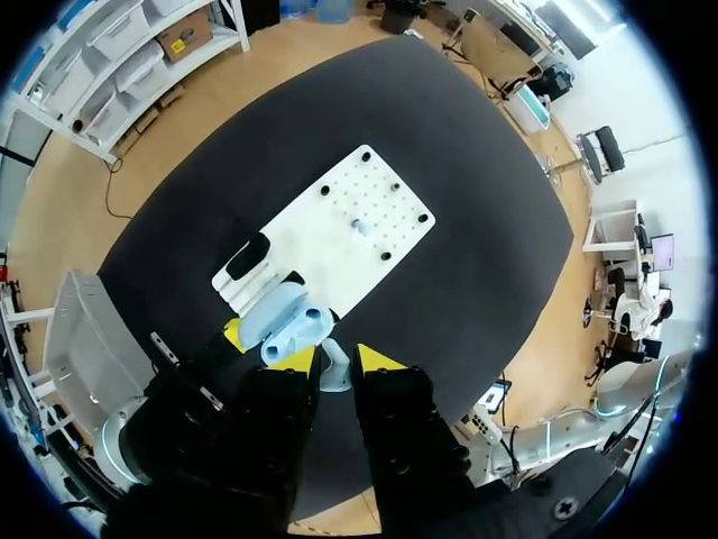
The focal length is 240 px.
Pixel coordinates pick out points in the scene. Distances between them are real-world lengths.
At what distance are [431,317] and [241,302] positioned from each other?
27.3 cm

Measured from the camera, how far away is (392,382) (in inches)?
3.10

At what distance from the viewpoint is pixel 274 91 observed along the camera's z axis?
1.012ft

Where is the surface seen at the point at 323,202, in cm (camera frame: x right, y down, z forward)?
(-2.8, -7.9, 31.0)

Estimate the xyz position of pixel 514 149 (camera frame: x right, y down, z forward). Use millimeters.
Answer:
(374, -247, 381)

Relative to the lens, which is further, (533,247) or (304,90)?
(533,247)

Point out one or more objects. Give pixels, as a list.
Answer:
- small white earbud (334, 372)

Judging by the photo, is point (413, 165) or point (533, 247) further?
point (533, 247)

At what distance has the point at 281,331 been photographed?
0.419 feet

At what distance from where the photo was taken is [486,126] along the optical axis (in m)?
0.370

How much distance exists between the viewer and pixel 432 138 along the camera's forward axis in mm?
346

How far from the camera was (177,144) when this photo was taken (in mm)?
957

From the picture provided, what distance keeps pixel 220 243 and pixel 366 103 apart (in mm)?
316

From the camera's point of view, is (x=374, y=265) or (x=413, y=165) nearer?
(x=374, y=265)

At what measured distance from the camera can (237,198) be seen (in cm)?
30.0

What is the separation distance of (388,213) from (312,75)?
28.4 centimetres

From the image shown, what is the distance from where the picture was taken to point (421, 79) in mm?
350

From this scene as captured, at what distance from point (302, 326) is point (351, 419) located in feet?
0.937
